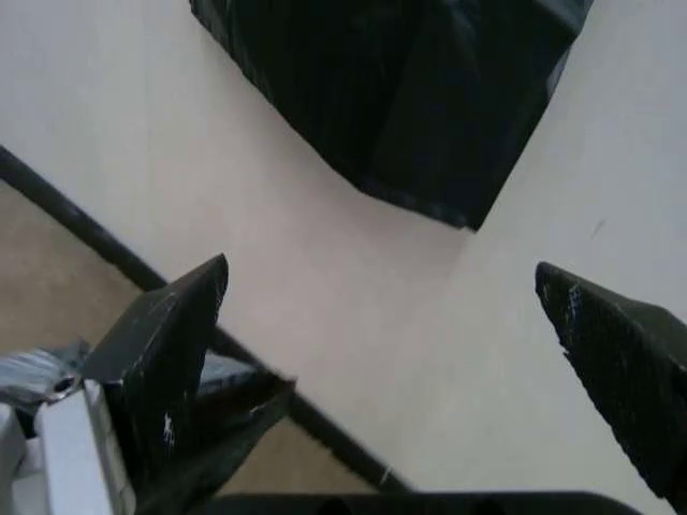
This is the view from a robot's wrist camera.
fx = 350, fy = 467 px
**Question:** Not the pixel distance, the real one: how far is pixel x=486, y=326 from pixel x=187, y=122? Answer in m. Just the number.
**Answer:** 0.362

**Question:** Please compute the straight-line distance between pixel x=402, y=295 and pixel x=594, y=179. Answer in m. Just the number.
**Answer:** 0.184

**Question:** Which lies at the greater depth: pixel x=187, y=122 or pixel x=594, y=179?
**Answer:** pixel x=187, y=122

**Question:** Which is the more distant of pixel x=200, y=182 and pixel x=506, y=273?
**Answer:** pixel x=200, y=182

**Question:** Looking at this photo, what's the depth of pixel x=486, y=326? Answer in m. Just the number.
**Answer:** 0.342

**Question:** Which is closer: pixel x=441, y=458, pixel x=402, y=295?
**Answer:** pixel x=402, y=295

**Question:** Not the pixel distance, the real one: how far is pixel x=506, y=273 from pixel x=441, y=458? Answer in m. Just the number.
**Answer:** 0.239

